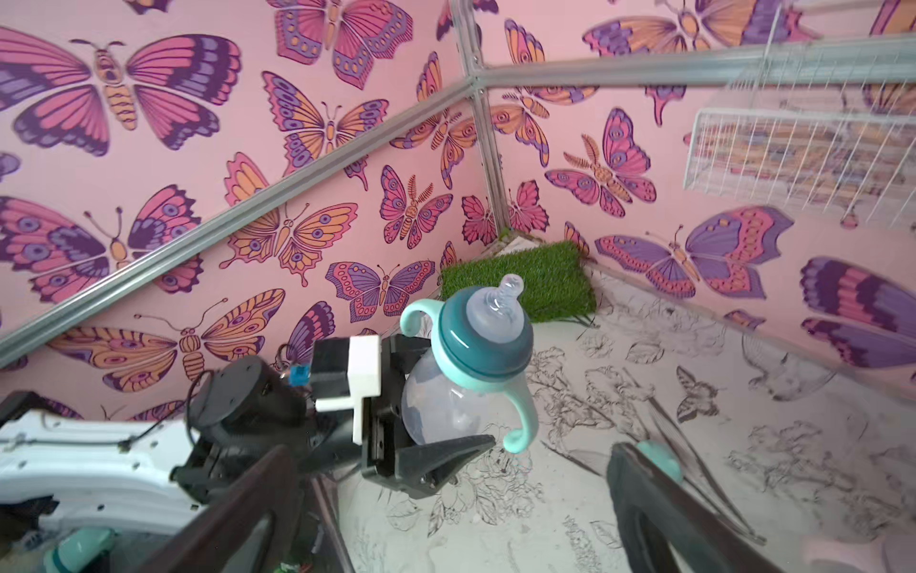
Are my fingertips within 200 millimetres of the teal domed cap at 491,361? yes
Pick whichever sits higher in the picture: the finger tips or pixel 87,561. the finger tips
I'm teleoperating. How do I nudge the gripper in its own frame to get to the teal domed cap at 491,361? right 24 millimetres, then down 37 millimetres, then forward 89 millimetres
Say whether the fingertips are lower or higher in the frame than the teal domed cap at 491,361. lower
